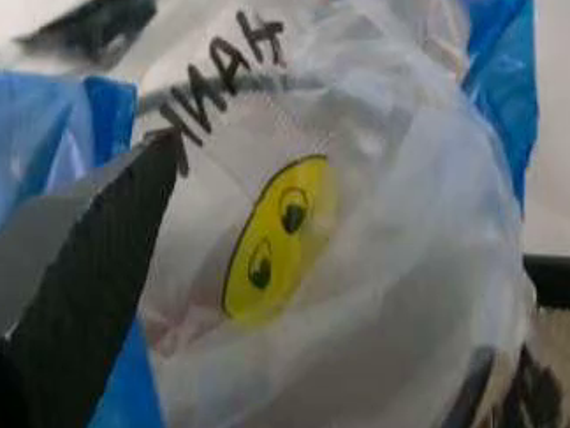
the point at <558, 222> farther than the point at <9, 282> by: 49.0 centimeters
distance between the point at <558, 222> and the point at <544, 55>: 14.2 centimeters
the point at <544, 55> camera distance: 50.7 centimeters
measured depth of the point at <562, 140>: 53.5 centimeters
